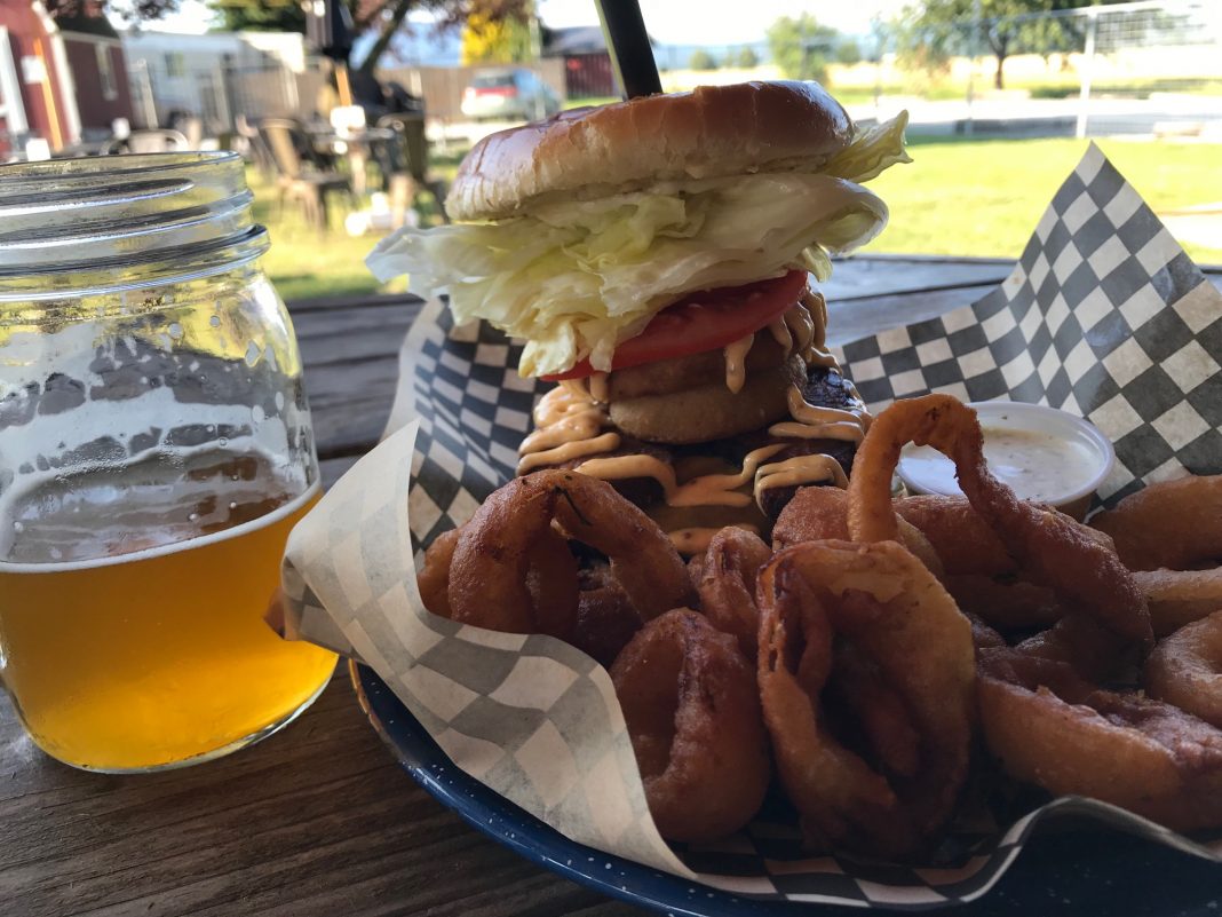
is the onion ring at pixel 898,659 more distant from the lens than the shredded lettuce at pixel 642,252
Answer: no
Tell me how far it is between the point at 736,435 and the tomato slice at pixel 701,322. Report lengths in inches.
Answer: 1.3 inches
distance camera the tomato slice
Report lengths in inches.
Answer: 15.1 inches
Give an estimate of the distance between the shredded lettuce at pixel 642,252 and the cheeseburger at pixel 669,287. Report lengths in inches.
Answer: 0.6 inches
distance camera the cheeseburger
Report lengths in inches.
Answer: 14.9 inches
